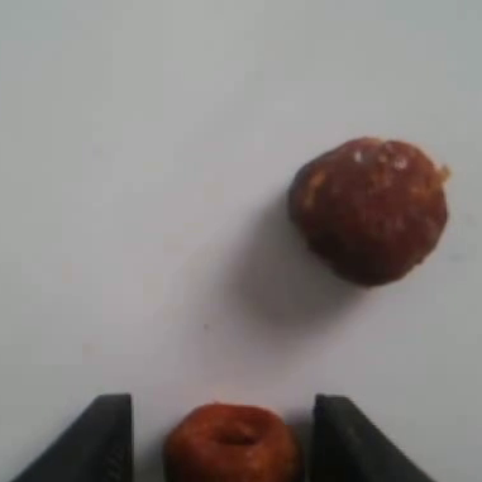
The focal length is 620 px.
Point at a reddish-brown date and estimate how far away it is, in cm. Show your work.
Pixel: (235, 472)
Endpoints: (163, 466), (304, 480)
Span in pixels = √((304 - 163)² + (480 - 466)²) = 142 px
Real span ≈ 2.6 cm
Depth = focal length × real span / span in pixels = 620 × 2.6 / 142 = 11.4 cm
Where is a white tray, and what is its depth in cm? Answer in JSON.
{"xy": [10, 190], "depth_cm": 12.6}
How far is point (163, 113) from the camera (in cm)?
12.5
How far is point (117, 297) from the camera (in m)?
0.128
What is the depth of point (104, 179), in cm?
12.6
